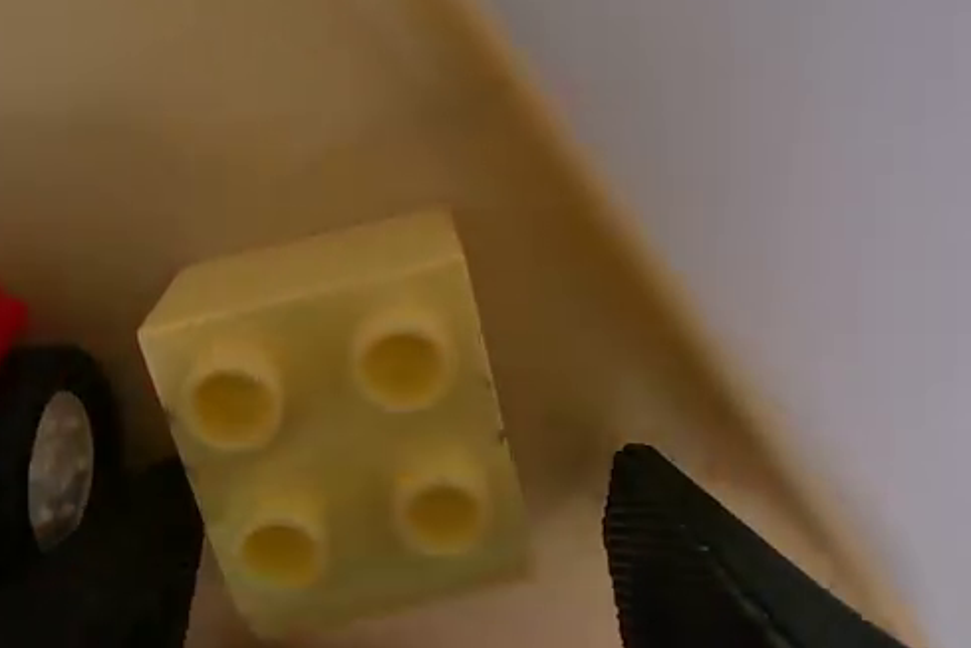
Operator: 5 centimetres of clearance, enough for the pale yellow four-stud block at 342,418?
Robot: Yes
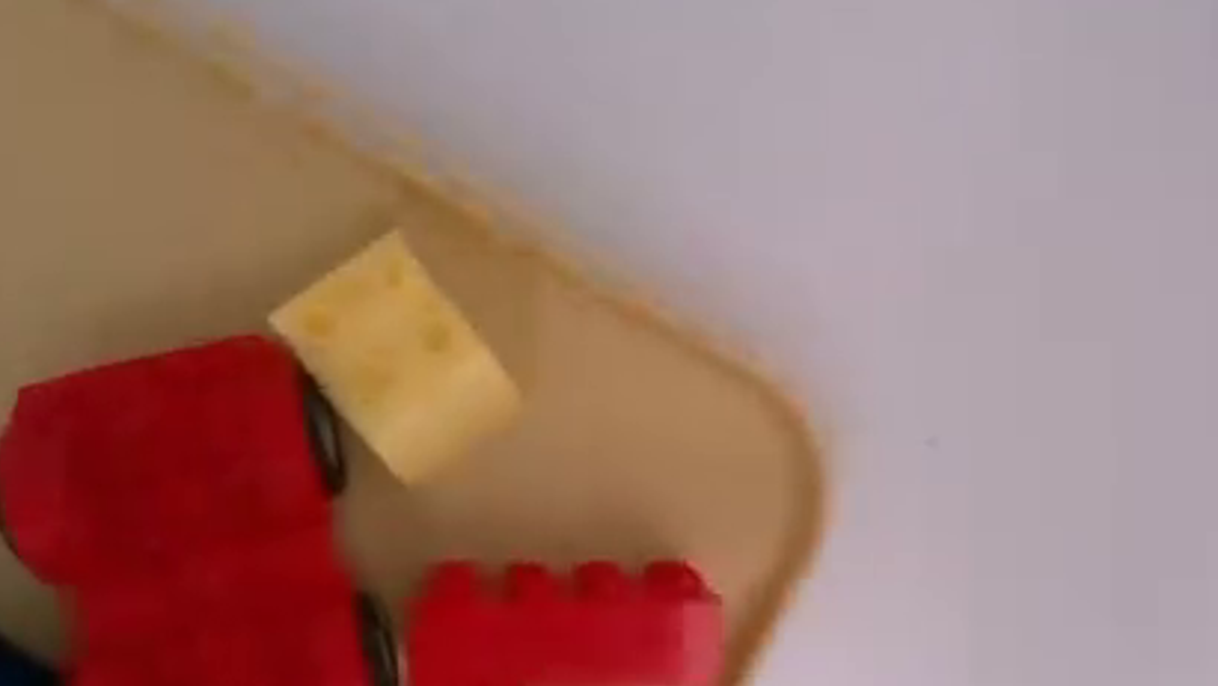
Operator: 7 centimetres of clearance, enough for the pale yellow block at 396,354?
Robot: Yes
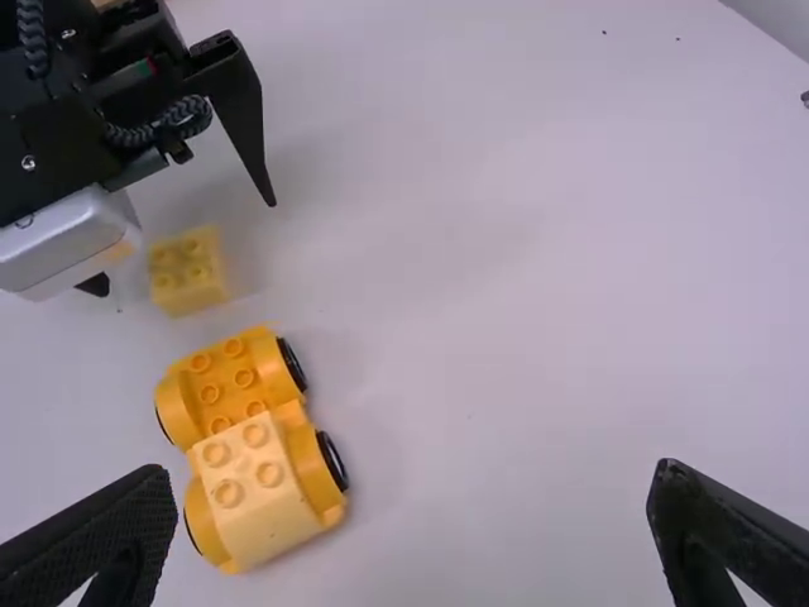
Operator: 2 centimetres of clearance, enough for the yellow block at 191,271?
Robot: No
